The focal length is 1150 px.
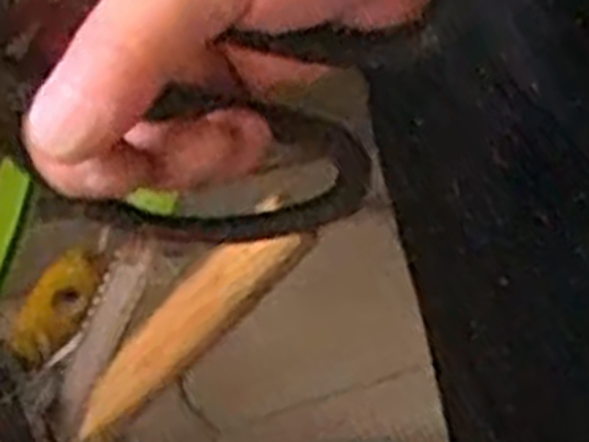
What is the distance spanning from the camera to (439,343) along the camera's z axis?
59.1cm

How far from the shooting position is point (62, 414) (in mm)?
527

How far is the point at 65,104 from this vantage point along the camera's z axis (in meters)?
0.264

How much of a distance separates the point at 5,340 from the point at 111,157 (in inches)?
12.50

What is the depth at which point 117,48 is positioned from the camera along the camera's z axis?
0.259 meters

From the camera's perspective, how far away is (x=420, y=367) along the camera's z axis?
0.789m

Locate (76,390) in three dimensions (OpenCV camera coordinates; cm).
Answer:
(-10.1, 7.9, 53.3)

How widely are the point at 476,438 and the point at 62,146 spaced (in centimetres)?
39.8

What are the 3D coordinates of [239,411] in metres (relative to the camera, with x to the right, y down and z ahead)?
(-0.037, 0.124, 0.762)

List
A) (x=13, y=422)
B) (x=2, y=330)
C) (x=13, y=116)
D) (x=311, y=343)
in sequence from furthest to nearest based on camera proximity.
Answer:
(x=311, y=343) → (x=2, y=330) → (x=13, y=422) → (x=13, y=116)

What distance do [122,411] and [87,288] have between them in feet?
0.198

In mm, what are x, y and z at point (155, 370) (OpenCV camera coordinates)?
(-63, 68, 522)

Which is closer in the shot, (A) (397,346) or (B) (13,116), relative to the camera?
(B) (13,116)

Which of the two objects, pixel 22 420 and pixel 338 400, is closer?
pixel 22 420

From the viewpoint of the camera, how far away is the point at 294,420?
774 millimetres

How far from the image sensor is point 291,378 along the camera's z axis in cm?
77.0

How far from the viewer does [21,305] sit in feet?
1.835

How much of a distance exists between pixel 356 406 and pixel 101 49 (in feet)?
1.812

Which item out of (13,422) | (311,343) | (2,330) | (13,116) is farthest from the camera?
(311,343)

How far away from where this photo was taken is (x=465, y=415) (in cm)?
60.7

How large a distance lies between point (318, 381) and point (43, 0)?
0.531 m

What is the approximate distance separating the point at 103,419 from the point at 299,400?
26.5 centimetres
